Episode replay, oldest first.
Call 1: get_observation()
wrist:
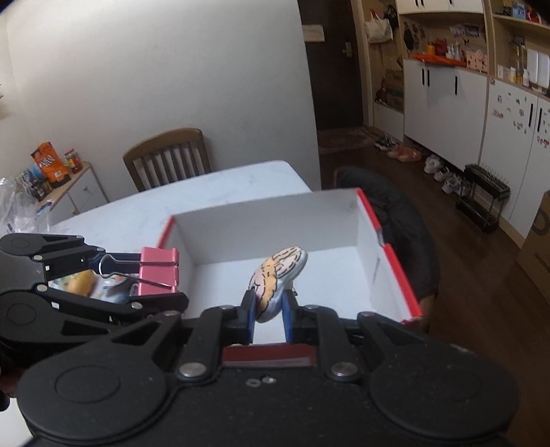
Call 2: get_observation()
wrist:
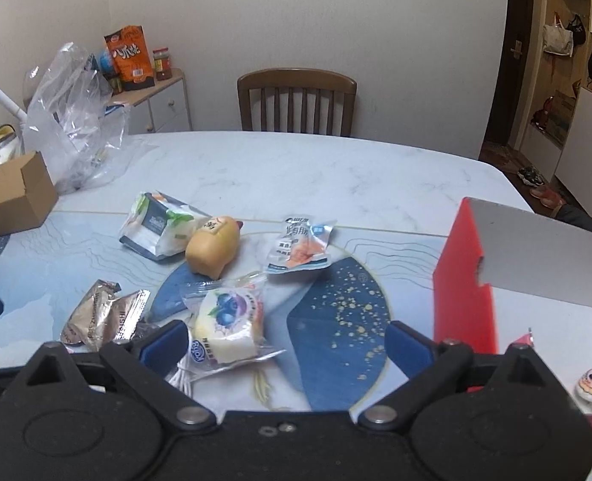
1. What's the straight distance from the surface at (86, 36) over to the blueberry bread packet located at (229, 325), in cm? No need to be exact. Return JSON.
{"value_cm": 133}
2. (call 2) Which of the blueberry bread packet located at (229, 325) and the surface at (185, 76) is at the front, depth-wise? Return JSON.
{"value": "blueberry bread packet located at (229, 325)"}
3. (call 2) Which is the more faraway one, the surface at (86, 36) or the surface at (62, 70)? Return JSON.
{"value": "surface at (86, 36)"}
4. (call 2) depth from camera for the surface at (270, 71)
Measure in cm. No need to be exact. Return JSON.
{"value_cm": 108}
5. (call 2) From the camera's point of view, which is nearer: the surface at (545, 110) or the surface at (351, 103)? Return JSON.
{"value": "surface at (351, 103)"}
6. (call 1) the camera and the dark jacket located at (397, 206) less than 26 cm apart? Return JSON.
{"value": false}
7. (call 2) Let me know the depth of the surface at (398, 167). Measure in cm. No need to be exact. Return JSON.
{"value_cm": 54}
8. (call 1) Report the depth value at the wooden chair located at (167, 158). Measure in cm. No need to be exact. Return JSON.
{"value_cm": 128}
